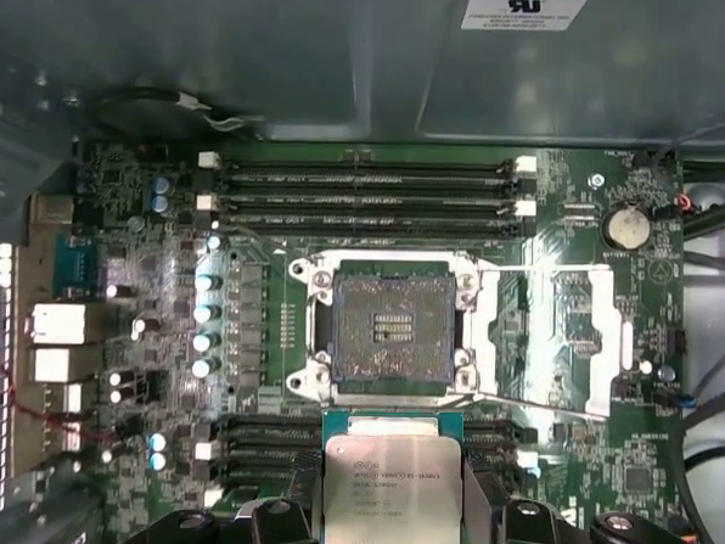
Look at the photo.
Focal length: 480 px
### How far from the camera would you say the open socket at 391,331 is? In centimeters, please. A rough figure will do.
23

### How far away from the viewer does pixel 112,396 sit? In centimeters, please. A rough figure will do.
22

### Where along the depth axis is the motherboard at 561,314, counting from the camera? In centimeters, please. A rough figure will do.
24

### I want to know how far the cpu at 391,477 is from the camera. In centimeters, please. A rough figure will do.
15

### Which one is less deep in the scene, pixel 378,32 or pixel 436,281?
pixel 378,32

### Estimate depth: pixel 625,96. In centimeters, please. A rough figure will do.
18

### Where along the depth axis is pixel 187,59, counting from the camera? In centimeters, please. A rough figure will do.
16

